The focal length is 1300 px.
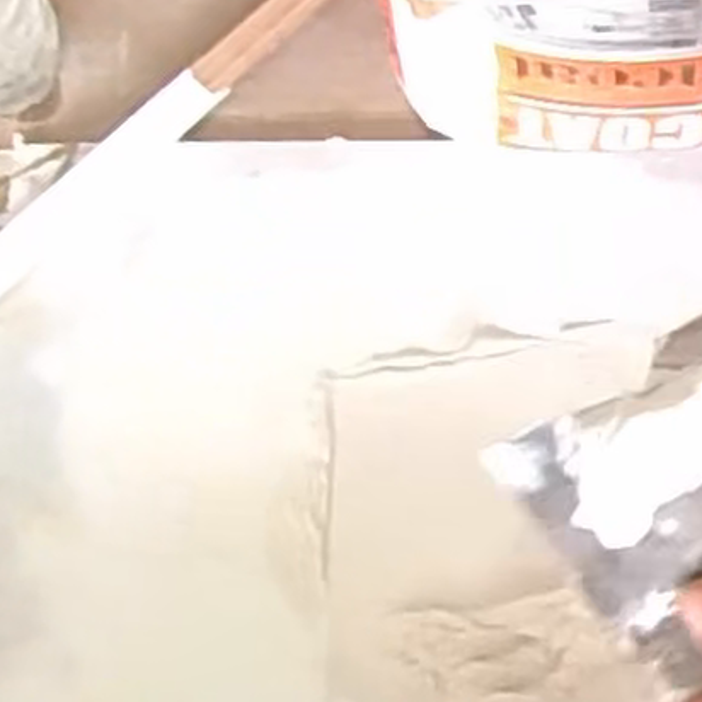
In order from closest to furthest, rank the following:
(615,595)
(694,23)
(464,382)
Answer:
(615,595), (694,23), (464,382)

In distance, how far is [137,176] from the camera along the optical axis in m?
0.69

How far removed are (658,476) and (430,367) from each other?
28.3 centimetres

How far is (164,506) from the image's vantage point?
658 mm

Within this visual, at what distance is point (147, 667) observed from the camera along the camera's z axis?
0.63 metres

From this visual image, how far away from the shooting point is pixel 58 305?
2.210 feet

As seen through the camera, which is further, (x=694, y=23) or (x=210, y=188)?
(x=210, y=188)

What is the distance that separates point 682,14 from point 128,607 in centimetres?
37.7

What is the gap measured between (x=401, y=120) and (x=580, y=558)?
0.35 m

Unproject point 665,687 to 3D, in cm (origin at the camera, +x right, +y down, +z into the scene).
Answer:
(9.9, 10.5, 41.0)

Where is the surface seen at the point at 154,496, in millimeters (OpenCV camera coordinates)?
(-96, 70, 659)

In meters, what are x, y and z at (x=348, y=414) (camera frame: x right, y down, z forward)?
(-0.001, 0.031, 0.643)

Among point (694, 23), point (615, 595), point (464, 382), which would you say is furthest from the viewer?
point (464, 382)

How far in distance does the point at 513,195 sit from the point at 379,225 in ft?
0.24

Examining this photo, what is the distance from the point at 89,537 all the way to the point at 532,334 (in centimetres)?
23.9

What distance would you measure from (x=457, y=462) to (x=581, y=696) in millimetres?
121

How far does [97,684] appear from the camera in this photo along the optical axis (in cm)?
63.0

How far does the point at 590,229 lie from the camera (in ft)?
2.23

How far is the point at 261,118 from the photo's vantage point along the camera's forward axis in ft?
2.33

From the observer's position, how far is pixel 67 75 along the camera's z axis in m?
0.73

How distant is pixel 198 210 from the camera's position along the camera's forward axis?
2.245ft

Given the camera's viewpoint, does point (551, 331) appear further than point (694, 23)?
Yes
